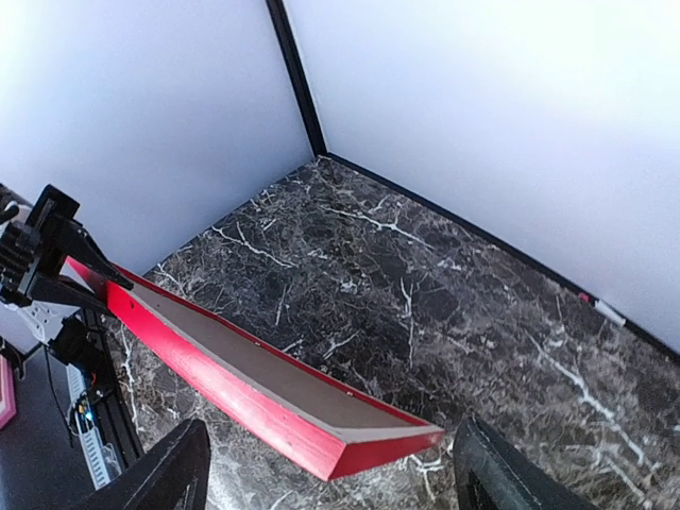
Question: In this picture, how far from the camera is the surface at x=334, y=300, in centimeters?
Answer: 62.5 centimeters or so.

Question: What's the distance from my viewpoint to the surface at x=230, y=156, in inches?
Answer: Maybe 33.7 inches.

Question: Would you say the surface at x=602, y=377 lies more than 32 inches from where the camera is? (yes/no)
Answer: No

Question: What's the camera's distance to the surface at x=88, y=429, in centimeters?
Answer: 52.6 centimeters, roughly.

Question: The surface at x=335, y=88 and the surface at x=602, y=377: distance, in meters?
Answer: Looks like 0.780 meters.

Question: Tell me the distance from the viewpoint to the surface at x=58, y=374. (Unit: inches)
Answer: 24.9 inches, roughly.

